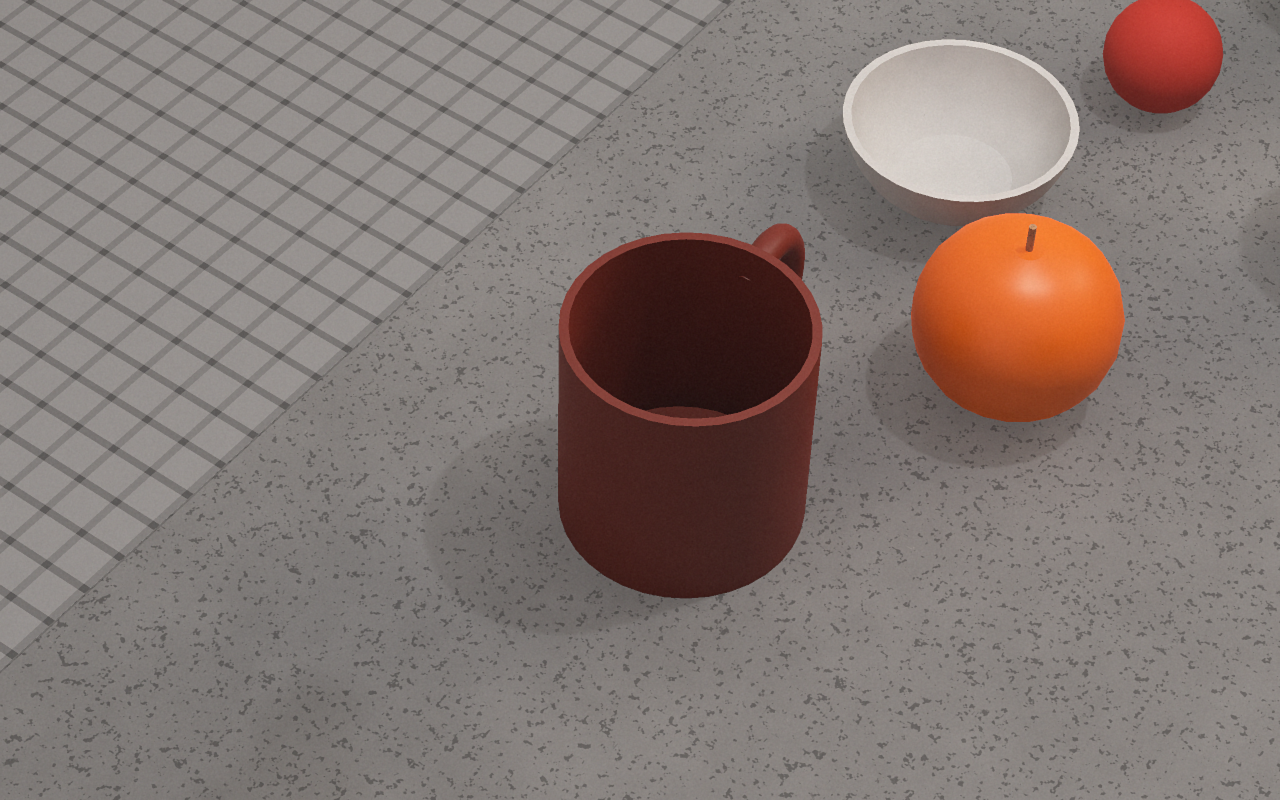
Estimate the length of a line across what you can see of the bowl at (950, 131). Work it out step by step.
Physical size ≈ 8.3 cm
Edges: (852, 154), (1073, 103)
Size in the image = √((1073 − 852)² + (154 − 103)²) = 227 px
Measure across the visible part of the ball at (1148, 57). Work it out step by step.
Physical size ≈ 4.2 cm
Edges: (1103, 57), (1222, 57)
Size in the image = 1222 − 1103 = 119 px
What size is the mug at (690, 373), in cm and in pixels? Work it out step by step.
Physical size ≈ 11.3 cm
Edges: (690, 233), (690, 597)
Size in the image = 597 − 233 = 364 px
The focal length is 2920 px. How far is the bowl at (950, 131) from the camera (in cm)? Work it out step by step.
Distance from the camera = focal length × physical size / size in the image = 2920 × 8.3 / 227 = 106.8 cm
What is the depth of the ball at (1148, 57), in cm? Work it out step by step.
Distance from the camera = focal length × physical size / size in the image = 2920 × 4.2 / 119 = 103.1 cm
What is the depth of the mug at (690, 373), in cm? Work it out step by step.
Distance from the camera = focal length × physical size / size in the image = 2920 × 11.3 / 364 = 90.6 cm
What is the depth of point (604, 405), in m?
0.859
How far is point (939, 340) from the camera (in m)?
0.934
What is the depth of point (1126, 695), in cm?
89.2
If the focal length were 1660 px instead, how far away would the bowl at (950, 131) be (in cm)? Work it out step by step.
Distance from the camera = focal length × physical size / size in the image = 1660 × 8.3 / 227 = 60.7 cm
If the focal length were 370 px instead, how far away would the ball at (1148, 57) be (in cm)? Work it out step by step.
Distance from the camera = focal length × physical size / size in the image = 370 × 4.2 / 119 = 13.1 cm
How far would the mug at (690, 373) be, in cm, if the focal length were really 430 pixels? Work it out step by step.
Distance from the camera = focal length × physical size / size in the image = 430 × 11.3 / 364 = 13.3 cm
